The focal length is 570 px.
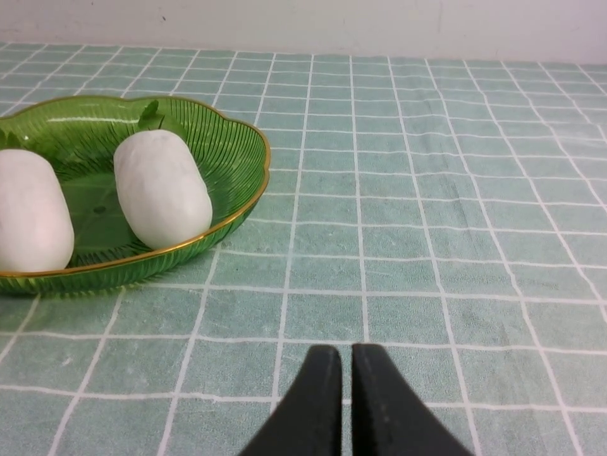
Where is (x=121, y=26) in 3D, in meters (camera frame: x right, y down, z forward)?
(-0.227, -0.252, 0.739)

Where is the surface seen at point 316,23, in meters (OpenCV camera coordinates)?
(0.016, -0.254, 0.722)

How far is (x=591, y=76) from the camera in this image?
0.685m

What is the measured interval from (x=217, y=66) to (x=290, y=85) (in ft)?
0.335

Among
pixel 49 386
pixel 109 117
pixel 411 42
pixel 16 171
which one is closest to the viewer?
pixel 49 386

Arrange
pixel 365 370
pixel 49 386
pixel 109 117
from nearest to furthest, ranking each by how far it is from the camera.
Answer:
1. pixel 365 370
2. pixel 49 386
3. pixel 109 117

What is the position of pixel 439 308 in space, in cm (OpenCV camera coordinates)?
(8.4, 5.0, 34.8)

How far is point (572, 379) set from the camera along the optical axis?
303mm

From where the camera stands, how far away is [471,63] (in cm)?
72.1

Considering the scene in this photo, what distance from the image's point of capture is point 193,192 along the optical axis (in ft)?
1.233

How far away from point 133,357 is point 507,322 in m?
0.216

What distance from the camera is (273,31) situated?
2.403 ft

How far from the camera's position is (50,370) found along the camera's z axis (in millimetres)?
308

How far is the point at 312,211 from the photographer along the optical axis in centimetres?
43.8

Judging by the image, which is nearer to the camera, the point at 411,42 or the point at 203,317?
the point at 203,317

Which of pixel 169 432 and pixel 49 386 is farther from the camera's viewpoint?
pixel 49 386

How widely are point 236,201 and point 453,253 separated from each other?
162 mm

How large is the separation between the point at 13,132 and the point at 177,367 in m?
0.269

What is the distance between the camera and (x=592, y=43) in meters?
0.707

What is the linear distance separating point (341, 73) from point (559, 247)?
371 mm

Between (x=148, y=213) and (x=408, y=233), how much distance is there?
0.181 m

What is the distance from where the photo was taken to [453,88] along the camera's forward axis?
2.134 feet

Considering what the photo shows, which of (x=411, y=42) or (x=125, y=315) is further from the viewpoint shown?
(x=411, y=42)
